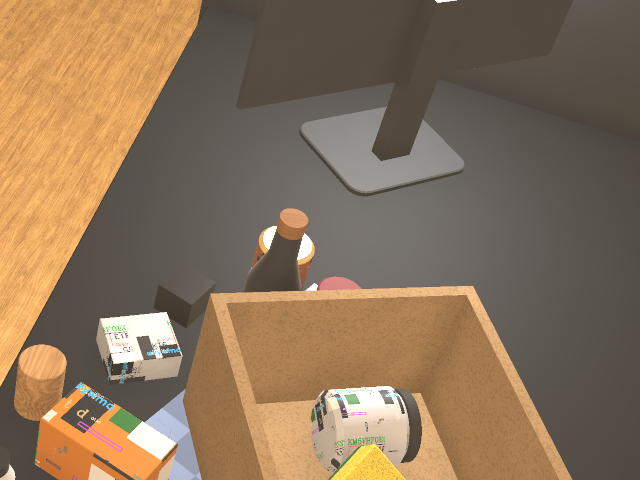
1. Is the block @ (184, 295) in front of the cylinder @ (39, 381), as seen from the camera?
No.
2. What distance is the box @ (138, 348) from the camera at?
122 cm.
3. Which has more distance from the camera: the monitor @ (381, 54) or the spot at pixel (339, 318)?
The monitor @ (381, 54).
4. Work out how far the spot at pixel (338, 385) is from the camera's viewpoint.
127 cm.
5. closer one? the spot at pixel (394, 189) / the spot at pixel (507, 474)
The spot at pixel (507, 474).
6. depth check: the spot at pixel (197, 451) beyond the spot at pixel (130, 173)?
No.
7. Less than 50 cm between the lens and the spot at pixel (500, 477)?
No.
